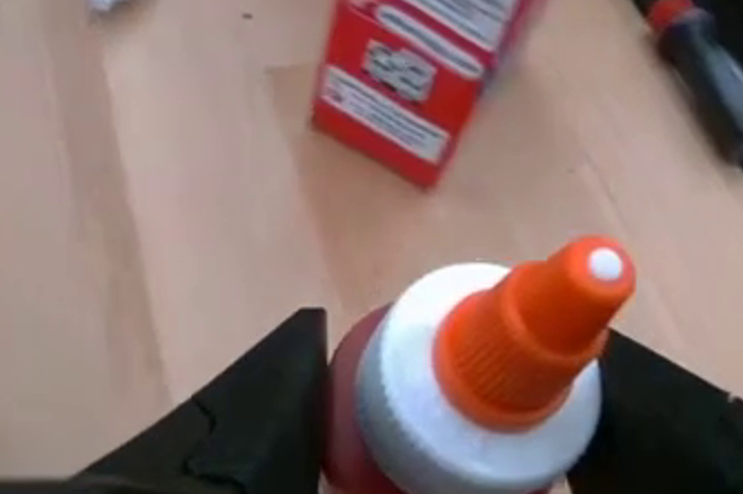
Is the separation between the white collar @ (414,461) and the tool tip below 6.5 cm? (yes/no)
yes
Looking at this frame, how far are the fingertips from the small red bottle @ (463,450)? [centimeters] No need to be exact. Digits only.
3
